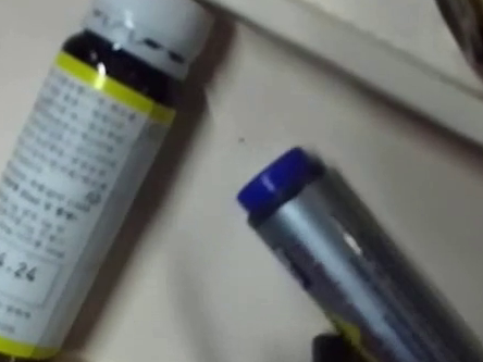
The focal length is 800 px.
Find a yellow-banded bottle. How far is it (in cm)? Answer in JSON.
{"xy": [58, 187], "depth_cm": 14.3}
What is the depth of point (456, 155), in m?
0.158
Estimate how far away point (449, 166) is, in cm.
15.9
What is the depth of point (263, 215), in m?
0.151
